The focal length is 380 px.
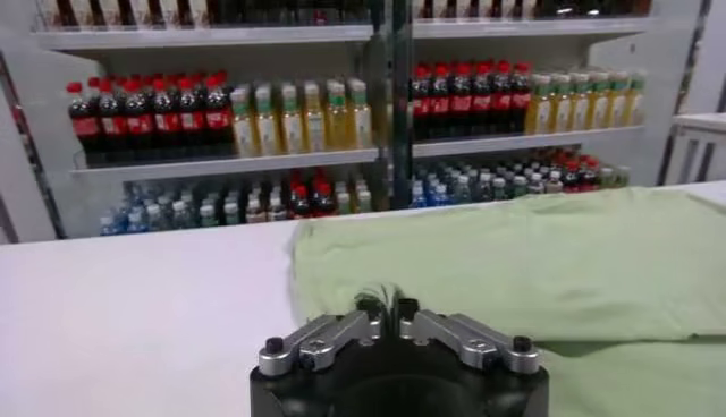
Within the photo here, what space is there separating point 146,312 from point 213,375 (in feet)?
0.352

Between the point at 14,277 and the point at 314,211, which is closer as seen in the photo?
the point at 14,277

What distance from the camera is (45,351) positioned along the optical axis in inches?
10.97

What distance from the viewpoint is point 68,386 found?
9.82 inches

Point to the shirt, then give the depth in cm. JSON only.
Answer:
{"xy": [511, 265], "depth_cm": 36.9}

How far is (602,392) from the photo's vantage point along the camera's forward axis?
9.11 inches

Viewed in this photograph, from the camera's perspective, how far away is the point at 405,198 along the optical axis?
1.176 metres

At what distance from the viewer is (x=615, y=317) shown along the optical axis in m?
0.292

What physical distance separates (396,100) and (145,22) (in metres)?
0.724

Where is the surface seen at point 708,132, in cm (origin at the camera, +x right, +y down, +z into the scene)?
(103.9, -24.9, 111.7)

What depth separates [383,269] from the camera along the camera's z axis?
372 mm

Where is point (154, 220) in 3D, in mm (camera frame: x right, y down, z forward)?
(-639, 18, 1142)

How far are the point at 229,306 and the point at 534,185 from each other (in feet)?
4.120

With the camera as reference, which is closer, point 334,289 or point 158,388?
point 158,388

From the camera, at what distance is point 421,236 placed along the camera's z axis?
427mm

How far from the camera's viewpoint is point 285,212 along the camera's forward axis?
3.987 ft

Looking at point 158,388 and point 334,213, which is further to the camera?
point 334,213

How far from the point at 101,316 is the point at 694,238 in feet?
1.946
